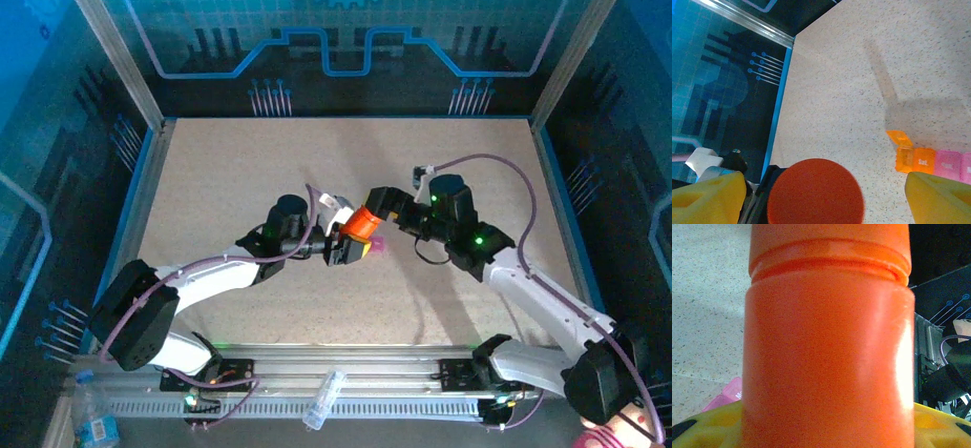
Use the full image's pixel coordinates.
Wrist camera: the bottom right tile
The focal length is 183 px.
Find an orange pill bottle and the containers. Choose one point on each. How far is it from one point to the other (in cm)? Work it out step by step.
Orange pill bottle: pixel (828, 350), depth ~ 4.5 cm
Containers: pixel (727, 395), depth ~ 21.1 cm
Difference across the image ~ 13.0 cm
Depth difference = 21.1 - 4.5 = 16.6 cm
Straight-line distance = sqrt(difference across the image**2 + depth difference**2) = sqrt(13.0**2 + 16.6**2) = 21.1 cm
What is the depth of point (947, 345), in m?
0.556
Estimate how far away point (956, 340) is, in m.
0.533
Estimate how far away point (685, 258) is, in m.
0.358
